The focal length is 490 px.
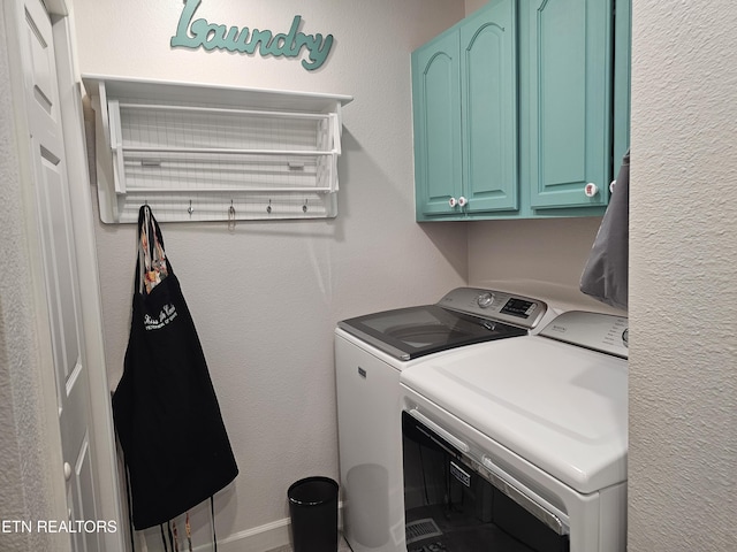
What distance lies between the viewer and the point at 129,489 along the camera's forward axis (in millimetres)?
1859

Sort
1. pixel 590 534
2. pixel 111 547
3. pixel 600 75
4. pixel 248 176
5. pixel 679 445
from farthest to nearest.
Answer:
1. pixel 248 176
2. pixel 111 547
3. pixel 600 75
4. pixel 590 534
5. pixel 679 445

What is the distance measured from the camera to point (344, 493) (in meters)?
2.18

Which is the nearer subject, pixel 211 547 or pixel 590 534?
pixel 590 534

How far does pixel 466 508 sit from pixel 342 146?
59.0 inches

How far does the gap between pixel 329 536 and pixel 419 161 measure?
166cm

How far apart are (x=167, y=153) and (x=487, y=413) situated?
58.0 inches

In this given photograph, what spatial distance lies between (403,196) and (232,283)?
868mm

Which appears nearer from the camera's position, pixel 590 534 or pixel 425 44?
pixel 590 534

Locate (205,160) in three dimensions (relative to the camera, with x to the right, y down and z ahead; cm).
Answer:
(-63, -45, 191)

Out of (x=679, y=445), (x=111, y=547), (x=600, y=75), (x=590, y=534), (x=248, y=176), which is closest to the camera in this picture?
(x=679, y=445)

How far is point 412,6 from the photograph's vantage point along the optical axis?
85.9 inches

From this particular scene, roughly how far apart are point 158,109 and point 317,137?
24.6 inches

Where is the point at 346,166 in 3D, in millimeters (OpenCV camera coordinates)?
(-98, -482, 2148)

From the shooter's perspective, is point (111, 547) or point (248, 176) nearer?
point (111, 547)

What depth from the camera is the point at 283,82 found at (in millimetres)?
2006

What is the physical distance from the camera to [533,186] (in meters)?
1.63

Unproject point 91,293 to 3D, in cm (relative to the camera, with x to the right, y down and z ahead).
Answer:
(-92, 6, 163)

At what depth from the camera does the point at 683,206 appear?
725 millimetres

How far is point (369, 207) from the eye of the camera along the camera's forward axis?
2.21 metres

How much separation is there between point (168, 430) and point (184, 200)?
0.87 metres

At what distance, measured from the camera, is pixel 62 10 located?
152cm

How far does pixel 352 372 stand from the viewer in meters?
1.96
